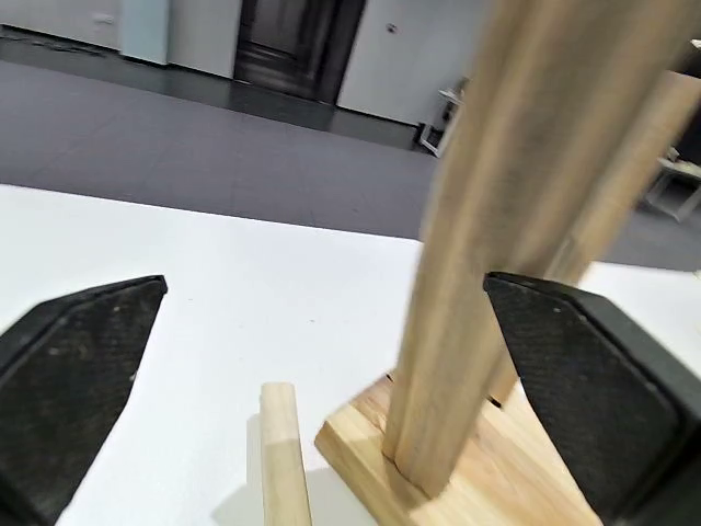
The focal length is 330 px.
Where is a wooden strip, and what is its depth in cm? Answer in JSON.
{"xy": [280, 473], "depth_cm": 16.5}
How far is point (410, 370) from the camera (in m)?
0.141
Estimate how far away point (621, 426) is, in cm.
5.5
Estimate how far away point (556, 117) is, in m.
0.078
